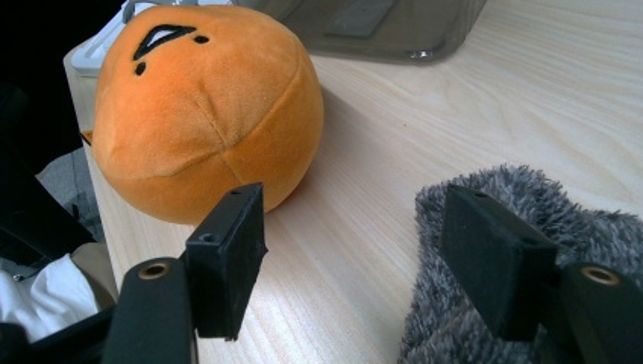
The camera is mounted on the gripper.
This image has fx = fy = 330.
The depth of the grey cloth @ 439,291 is 14 centimeters.
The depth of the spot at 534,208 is 13 centimeters.
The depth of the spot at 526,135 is 18 centimeters.
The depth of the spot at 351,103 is 24 centimeters.
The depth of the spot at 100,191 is 27 centimeters.
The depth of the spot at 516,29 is 23 centimeters.
